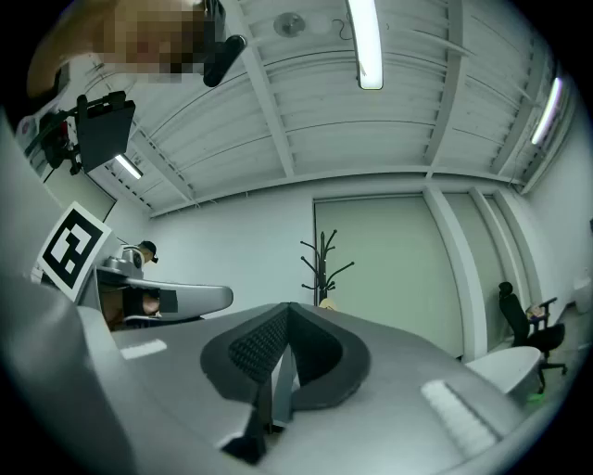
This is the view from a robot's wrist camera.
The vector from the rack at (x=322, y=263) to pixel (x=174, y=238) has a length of 2.74 m.
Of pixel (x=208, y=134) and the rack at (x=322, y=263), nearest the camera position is the rack at (x=322, y=263).
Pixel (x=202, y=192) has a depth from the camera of 2.16 m.
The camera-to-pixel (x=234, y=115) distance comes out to 1.18 m.
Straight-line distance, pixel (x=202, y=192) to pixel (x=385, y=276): 2.95 m.
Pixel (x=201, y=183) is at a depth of 2.04 m.
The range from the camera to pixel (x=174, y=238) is 2.14 m.
